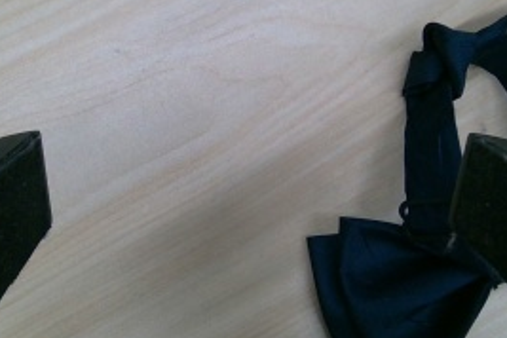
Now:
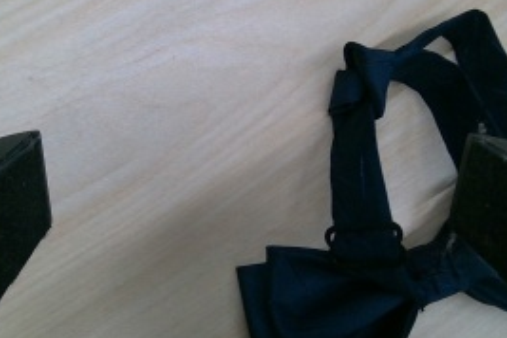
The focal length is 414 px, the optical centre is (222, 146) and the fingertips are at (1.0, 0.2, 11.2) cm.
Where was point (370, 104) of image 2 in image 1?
[449, 84]
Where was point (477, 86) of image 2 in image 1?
out of view
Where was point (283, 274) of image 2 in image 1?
[355, 245]
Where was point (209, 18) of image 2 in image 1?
out of view
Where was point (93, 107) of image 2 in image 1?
[175, 79]
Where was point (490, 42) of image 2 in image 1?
out of view
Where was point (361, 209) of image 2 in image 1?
[438, 185]
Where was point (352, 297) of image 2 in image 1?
[424, 270]
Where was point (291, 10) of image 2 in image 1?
out of view
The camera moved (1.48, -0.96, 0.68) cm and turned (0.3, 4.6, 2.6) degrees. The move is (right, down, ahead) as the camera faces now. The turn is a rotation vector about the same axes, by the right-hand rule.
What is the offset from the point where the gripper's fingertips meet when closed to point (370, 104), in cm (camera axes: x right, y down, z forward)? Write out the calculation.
Match in image 1: (449, 84)
Lens distortion: small
Without the rotation = (449, 84) rotated by (-0.3, -4.6, -2.6) degrees = (405, 79)
Parallax in x = 405 − 370 = 35 px
Pixels from centre = 405 − 222 = 183 px
Depth = (focal length × move right − pixels from centre × move ahead) / parallax = (414 × 1.48 − 183 × 0.68) / 35 = (612.72 − 124.44) / 35 = 488.28 / 35 = 14.0 cm
Right of the camera = (x − centre x) × depth / focal length = (370 − 222) × 14.0 / 414 = 5.0 cm
Down from the camera = (y − centre y) × depth / focal length = (104 − 146) × 14.0 / 414 = -1.4 cm
Offset = (right, down, depth) − fingertips = (5.0, -1.4, 14.0) − (1.0, 0.2, 11.2) = (4.0, -1.6, 2.8) cm
Between the fingers? no
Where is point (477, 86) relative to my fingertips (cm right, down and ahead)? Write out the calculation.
Match in image 1: out of view, so can't triangulate
Estimated depth ≈ 14.9 cm
Right of the camera = (x − centre x) × depth / focal length = (477 − 222) × 14.9 / 414 = 9.2 cm
Down from the camera = (y − centre y) × depth / focal length = (86 − 146) × 14.9 / 414 = -2.2 cm
Offset = (right, down, depth) − fingertips = (9.2, -2.2, 14.9) − (1.0, 0.2, 11.2) = (8.2, -2.4, 3.7) cm
Between the fingers? no
